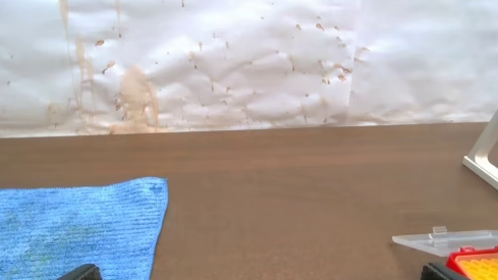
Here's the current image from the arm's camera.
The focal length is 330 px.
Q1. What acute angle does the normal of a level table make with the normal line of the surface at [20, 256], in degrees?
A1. 1 deg

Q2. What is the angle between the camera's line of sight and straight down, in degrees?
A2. 65 deg

